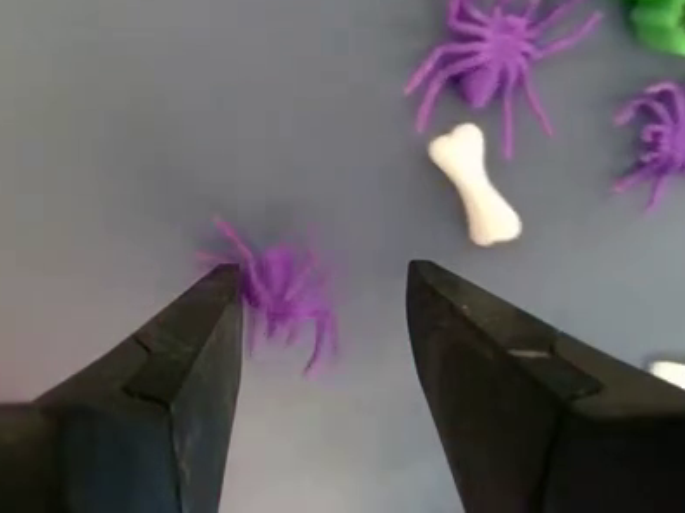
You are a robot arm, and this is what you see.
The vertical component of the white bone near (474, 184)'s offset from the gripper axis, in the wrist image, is 2.2 centimeters up.
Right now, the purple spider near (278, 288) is 0.8 centimeters from the gripper tips.
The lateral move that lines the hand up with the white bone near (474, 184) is 2.8 centimeters to the right.
